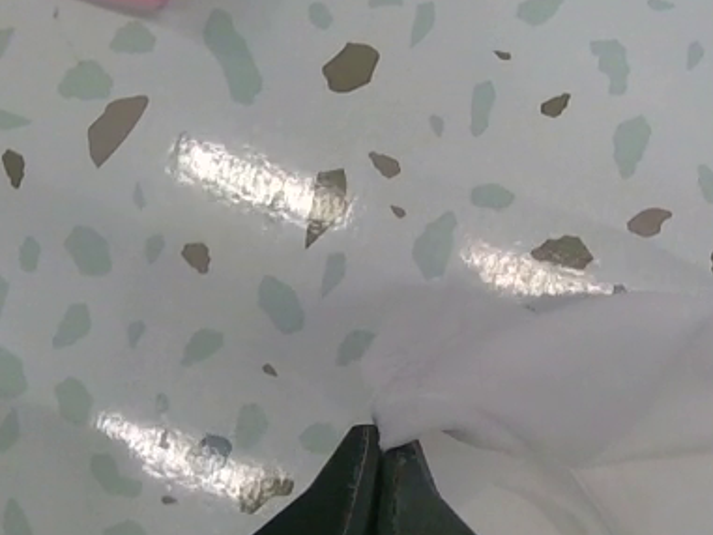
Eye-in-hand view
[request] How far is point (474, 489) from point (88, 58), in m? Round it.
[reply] Around 0.19 meters, point to point.
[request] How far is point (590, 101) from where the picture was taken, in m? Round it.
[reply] Approximately 0.23 meters.
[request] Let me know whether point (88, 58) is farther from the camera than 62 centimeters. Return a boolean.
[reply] false
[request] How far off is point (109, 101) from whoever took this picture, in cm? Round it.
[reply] I'd say 25 centimeters.
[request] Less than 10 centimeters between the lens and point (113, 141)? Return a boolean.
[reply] false
